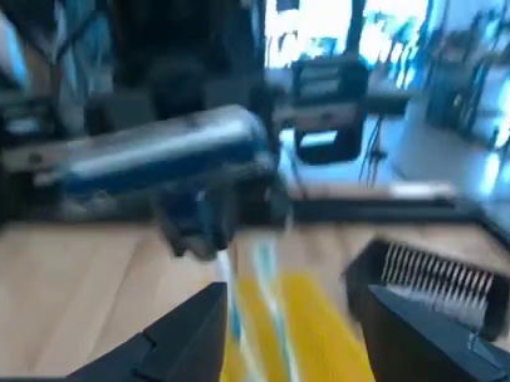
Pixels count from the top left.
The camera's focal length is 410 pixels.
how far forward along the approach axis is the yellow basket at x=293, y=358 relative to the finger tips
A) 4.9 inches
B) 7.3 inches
B
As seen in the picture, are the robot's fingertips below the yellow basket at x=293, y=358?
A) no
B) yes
A
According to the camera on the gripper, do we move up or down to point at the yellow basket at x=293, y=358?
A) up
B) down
B
